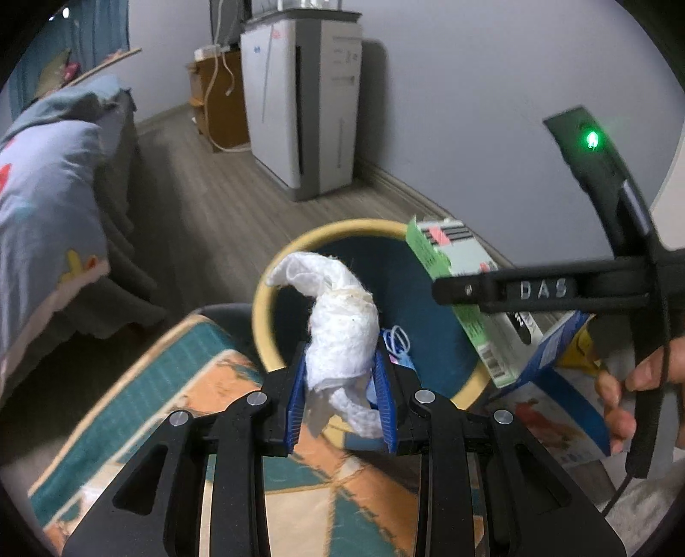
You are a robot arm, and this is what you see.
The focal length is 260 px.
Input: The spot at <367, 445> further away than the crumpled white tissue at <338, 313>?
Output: yes
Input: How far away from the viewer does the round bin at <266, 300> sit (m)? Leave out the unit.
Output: 0.255
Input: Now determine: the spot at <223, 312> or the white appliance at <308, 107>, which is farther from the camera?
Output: white appliance at <308, 107>
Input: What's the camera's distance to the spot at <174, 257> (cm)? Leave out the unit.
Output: 63.9
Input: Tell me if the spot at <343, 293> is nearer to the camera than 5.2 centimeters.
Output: no
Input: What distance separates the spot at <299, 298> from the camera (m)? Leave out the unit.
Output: 0.327
